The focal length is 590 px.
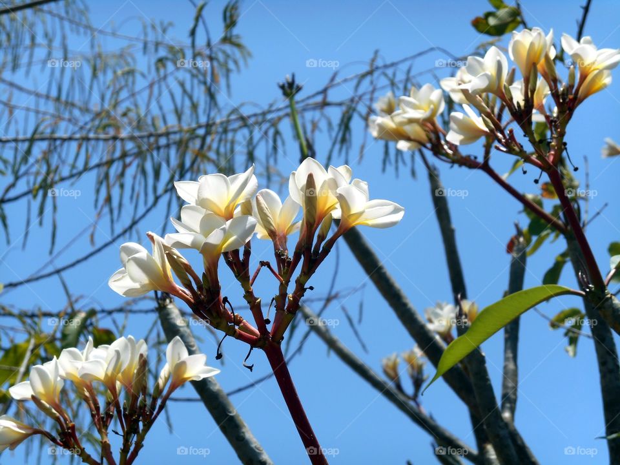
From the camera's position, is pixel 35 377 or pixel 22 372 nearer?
pixel 35 377

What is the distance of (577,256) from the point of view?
45.2 inches

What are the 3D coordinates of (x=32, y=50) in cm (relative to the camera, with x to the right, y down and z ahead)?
(-97, -64, 207)

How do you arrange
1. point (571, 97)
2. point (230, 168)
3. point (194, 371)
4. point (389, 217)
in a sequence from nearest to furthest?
point (389, 217) → point (194, 371) → point (571, 97) → point (230, 168)

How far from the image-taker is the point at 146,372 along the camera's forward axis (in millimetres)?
778

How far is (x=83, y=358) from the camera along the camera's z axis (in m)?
0.80

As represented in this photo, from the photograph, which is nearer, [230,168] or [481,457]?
[481,457]

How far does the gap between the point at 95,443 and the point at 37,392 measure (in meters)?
0.65

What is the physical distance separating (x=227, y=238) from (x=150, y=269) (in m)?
0.10

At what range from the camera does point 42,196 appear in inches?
66.0

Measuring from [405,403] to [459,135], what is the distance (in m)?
0.75

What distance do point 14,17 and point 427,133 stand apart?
167cm

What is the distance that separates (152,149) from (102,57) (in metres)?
0.45

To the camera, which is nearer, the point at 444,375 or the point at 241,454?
the point at 241,454

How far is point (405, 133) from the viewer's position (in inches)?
49.6

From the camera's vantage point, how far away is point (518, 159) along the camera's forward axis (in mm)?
1356

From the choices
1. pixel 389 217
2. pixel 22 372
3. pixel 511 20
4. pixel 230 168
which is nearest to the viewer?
pixel 389 217

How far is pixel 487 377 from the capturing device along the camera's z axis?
45.2 inches

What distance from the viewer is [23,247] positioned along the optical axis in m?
1.74

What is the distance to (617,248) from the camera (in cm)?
135

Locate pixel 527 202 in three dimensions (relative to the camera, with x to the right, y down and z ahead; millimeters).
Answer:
(373, -52, 1015)

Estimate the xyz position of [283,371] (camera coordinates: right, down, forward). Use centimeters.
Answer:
(-2, 13, 55)

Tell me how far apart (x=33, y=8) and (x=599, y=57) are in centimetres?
195
